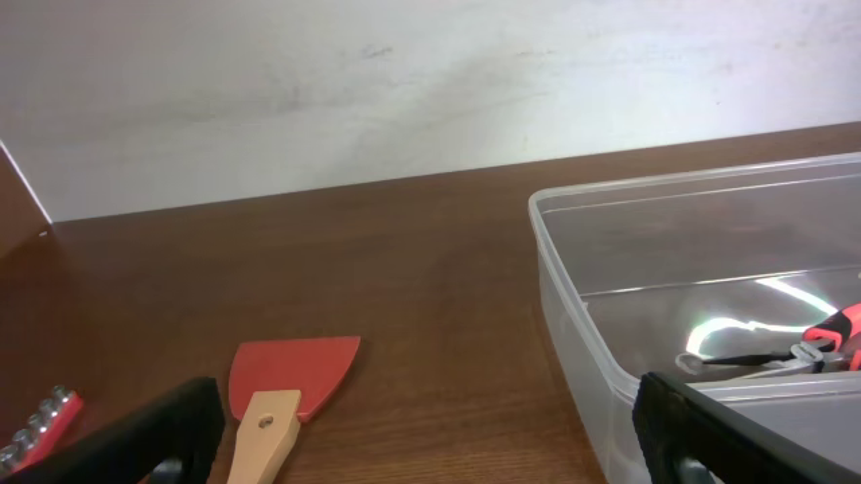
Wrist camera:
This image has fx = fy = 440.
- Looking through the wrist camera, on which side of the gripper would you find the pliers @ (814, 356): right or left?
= right
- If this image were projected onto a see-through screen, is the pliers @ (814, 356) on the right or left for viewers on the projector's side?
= right
